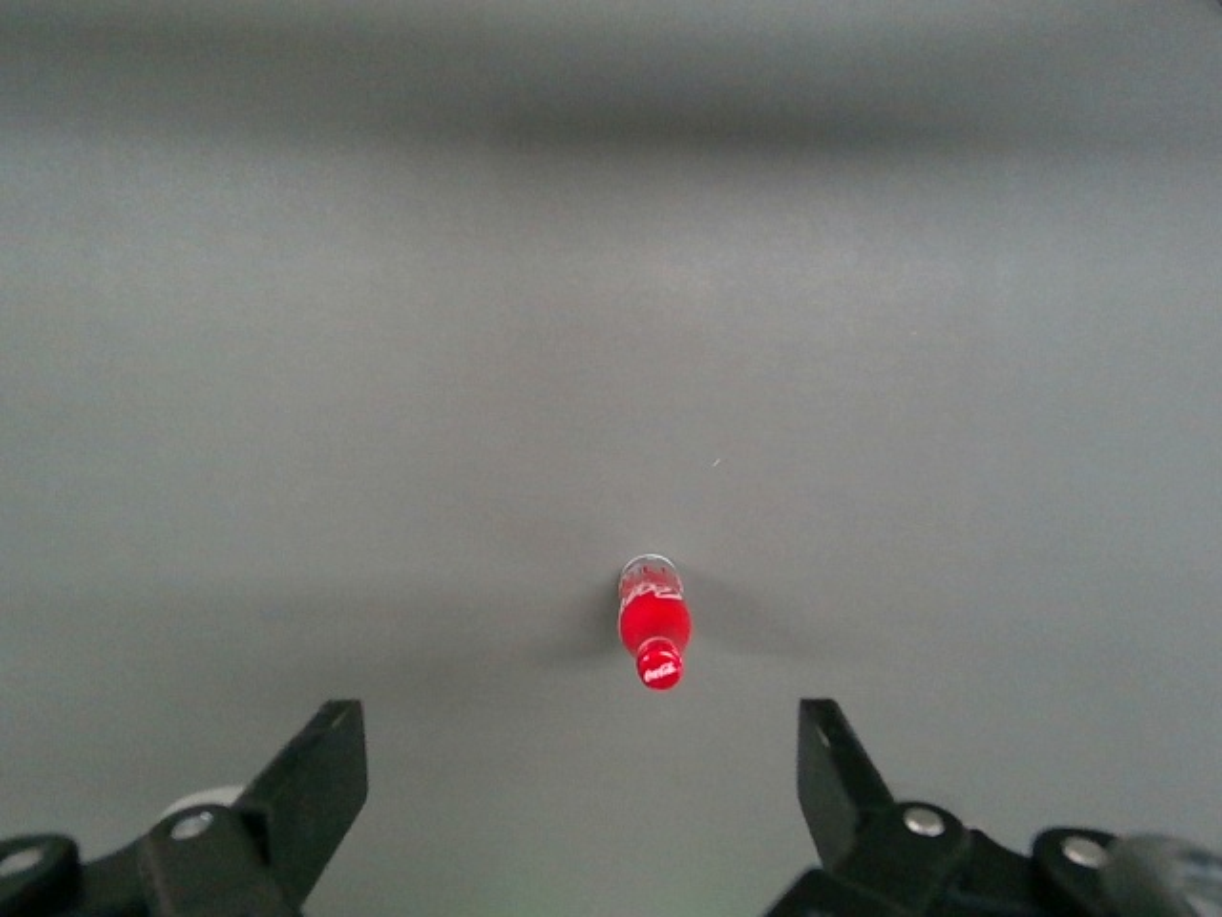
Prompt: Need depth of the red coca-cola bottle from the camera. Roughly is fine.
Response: about 54 centimetres

